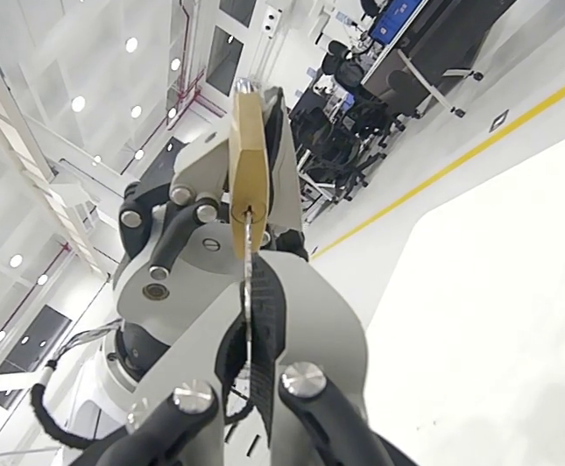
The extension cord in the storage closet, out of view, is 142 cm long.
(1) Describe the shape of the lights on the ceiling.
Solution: The ceiling lights look round.
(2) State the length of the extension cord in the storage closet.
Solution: The extension cord is 142 cm long.
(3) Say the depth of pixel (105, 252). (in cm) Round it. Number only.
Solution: 697
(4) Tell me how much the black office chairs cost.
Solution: Can't tell from the photo
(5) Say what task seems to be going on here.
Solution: Handling a key in a padlock
